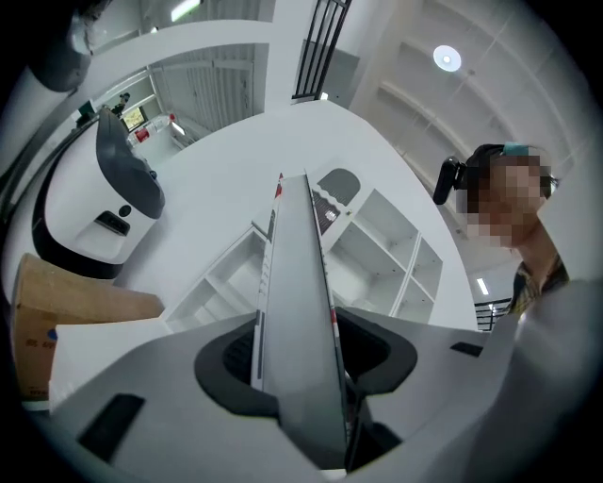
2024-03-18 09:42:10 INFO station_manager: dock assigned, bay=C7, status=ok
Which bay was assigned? Bay C7
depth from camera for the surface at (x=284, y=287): Roughly 96 mm.
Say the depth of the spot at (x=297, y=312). Its depth is about 85 mm.
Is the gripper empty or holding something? The gripper is holding a long, pale, flat-sided object.
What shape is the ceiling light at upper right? The ceiling light at upper right is round.
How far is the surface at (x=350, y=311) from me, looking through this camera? It's roughly 89 mm from the lens.
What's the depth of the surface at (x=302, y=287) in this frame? Its depth is about 96 mm.
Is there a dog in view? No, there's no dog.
